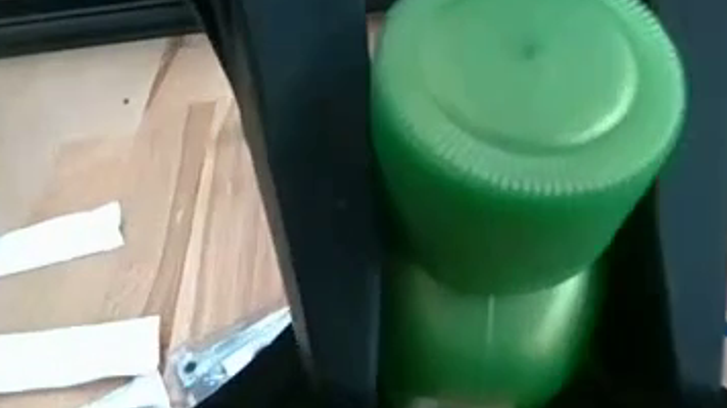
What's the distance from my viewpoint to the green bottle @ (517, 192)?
4.3 centimetres.
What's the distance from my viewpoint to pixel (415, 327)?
6.0 centimetres.
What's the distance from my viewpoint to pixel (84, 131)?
39.1 centimetres.
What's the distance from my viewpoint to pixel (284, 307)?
28.3 centimetres.
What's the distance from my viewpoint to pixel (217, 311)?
28.7 centimetres.
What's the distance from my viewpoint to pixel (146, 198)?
34.3 centimetres.
